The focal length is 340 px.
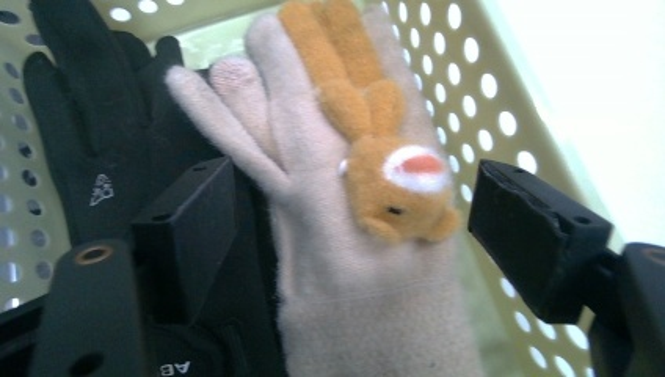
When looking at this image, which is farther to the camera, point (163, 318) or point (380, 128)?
point (380, 128)

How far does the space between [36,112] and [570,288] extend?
218 mm

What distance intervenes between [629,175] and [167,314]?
0.754 feet

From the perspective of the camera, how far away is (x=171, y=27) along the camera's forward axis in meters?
0.19

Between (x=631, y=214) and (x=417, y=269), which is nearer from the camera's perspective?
(x=417, y=269)

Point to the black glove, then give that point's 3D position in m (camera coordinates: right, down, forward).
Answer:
[87,110], at (-0.115, -0.036, 0.158)

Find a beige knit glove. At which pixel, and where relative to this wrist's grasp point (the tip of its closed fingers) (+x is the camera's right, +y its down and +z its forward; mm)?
[330, 259], offset (-11, 25, 19)

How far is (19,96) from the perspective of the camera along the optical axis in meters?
0.17

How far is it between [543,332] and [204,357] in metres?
0.13

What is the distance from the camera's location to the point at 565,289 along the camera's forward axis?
7.4 centimetres

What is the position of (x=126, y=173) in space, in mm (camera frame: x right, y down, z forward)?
(-93, -7, 152)

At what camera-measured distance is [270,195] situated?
146mm

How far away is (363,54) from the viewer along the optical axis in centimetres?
16.2

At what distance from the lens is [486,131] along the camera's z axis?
0.13 meters

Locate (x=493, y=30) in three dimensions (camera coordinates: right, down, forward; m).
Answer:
(0.053, -0.052, 0.112)

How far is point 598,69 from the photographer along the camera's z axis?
0.648 ft

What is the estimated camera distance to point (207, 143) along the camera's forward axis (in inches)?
5.87

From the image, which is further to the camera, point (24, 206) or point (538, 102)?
point (24, 206)

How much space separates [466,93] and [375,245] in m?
0.07

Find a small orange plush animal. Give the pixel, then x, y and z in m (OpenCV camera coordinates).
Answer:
(392, 181), at (0.021, -0.003, 0.120)
